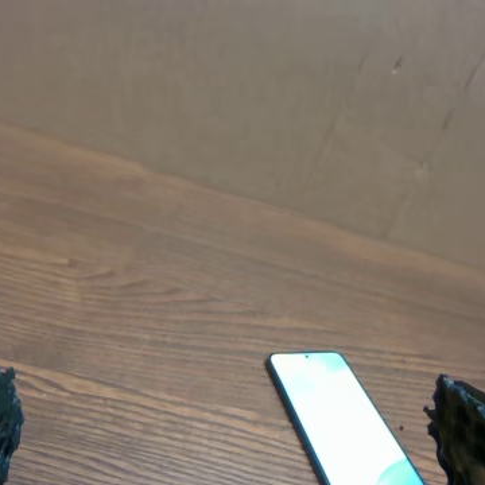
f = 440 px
Prompt: how much sideways and how much vertical for the gripper to target the phone at pixel (356, 453)
Measure in inches. Reply in plain English.
Response: 3.4 inches to the right and 7.5 inches down in the gripper frame.

Prompt: gripper pushed 10 inches where it points... still short of the phone at pixel (356, 453)? True or false?
Response: False

